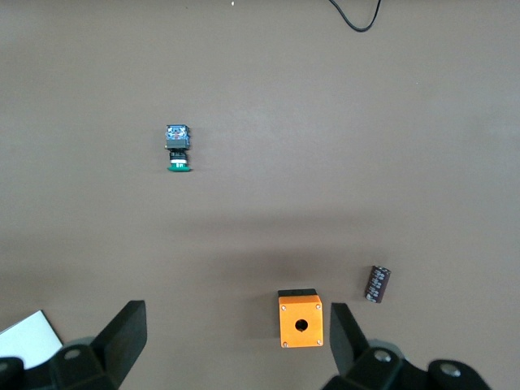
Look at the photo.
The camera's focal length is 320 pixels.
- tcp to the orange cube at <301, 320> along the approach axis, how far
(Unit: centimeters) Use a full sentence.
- The fingertips would draw even with the orange cube at <301, 320> after a forward move of 36.2 cm.
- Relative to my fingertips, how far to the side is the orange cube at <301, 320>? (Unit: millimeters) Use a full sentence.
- Measured left/right from the fingertips, the orange cube at <301, 320> sits 82 mm right.
